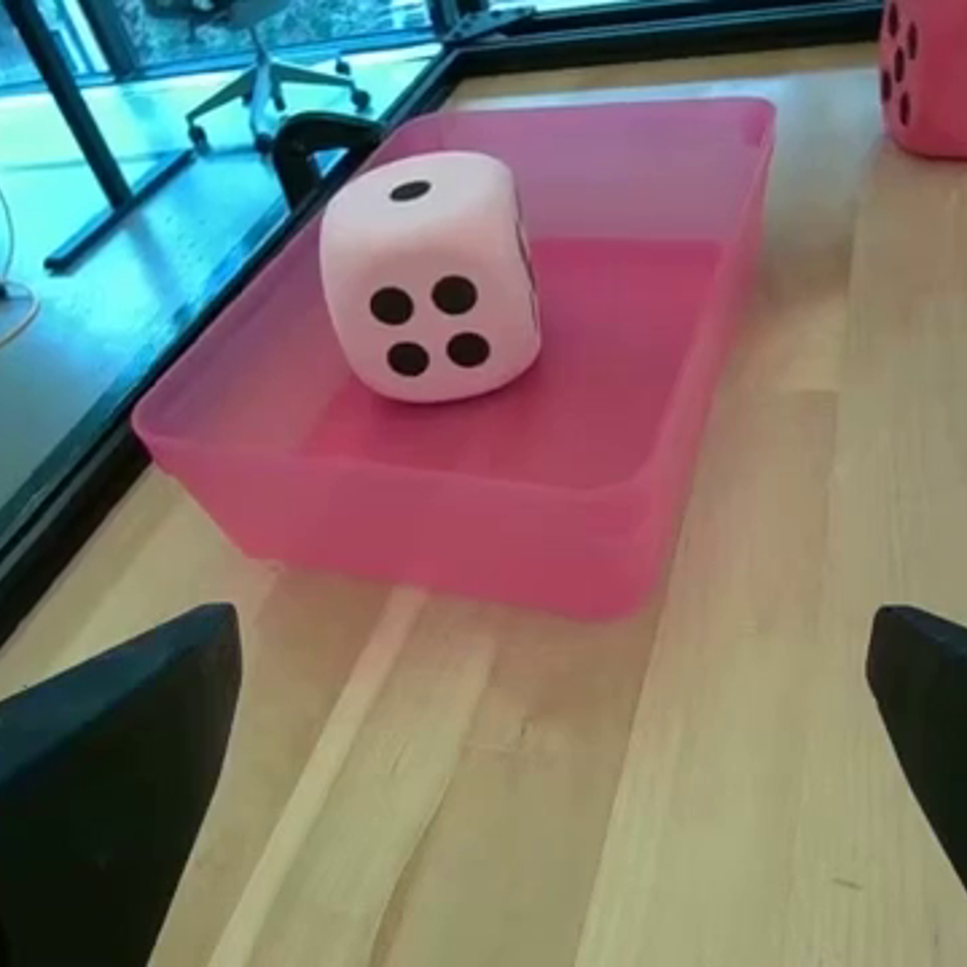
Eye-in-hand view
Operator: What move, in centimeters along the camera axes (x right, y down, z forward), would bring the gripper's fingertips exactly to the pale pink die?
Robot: (-2.2, -9.9, 21.6)
